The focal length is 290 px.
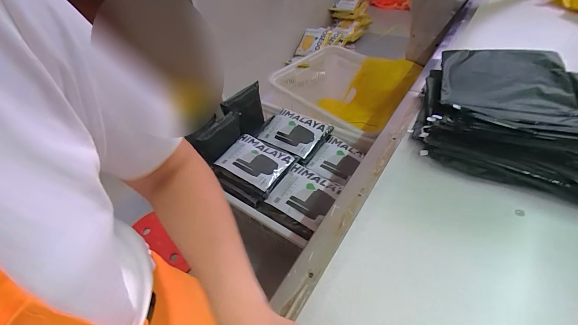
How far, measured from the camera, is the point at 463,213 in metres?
0.533

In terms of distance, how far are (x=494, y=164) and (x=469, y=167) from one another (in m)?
0.040

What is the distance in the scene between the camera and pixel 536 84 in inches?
26.65

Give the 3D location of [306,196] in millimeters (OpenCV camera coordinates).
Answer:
(62, 123, 1038)

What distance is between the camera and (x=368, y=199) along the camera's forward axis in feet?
1.799

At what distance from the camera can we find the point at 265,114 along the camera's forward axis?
60.55 inches

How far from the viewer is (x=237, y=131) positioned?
1.242 meters

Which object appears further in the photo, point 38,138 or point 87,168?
point 87,168

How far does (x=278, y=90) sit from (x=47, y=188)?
57.10 inches

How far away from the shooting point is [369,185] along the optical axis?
572mm

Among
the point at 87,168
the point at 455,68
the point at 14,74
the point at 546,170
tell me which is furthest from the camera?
the point at 455,68

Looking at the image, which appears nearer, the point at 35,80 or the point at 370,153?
the point at 35,80

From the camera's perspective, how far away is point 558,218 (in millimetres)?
488

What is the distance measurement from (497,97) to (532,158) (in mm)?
220

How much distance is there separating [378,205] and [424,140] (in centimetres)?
17.5

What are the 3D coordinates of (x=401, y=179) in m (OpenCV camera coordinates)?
(0.225, 0.034, 0.579)

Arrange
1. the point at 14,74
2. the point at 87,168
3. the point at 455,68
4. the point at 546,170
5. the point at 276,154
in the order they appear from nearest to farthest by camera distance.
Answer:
the point at 14,74
the point at 87,168
the point at 546,170
the point at 455,68
the point at 276,154

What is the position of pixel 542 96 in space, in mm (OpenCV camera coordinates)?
(571, -149, 653)

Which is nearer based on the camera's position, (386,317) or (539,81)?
(386,317)

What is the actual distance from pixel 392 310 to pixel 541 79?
63.4 centimetres

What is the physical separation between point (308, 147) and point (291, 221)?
39.6 cm

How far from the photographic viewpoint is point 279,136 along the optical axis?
4.351ft

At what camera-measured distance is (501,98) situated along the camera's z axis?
668 millimetres
